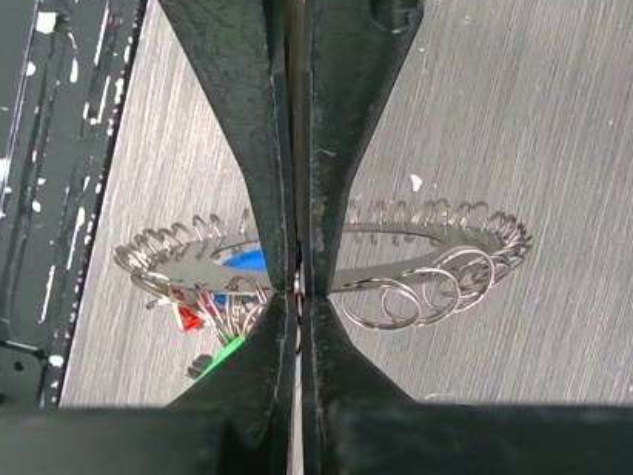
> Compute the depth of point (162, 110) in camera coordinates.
about 14.9 in
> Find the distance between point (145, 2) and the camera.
about 14.7 in
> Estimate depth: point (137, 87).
about 14.9 in
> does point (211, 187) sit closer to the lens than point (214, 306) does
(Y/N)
N
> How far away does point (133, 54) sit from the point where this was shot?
about 14.8 in
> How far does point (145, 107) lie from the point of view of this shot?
about 14.9 in
